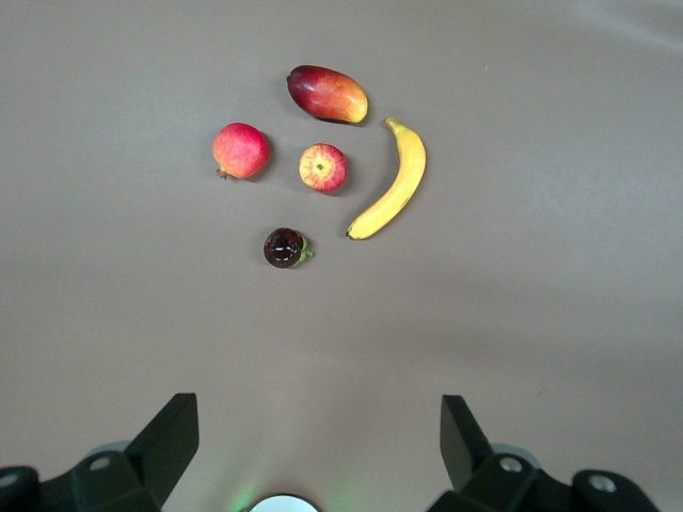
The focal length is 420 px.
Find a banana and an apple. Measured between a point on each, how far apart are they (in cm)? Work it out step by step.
Banana: at (407, 179), depth ≈ 61.2 cm
Apple: at (322, 166), depth ≈ 58.5 cm
Difference across the image ≈ 12.4 cm
Depth difference = 61.2 - 58.5 = 2.7 cm
Total distance = sqrt(difference across the image^2 + depth difference^2) = sqrt(12.4^2 + 2.7^2) = 12.7 cm
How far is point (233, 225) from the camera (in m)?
0.665
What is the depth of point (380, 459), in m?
0.714
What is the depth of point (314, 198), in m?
0.655
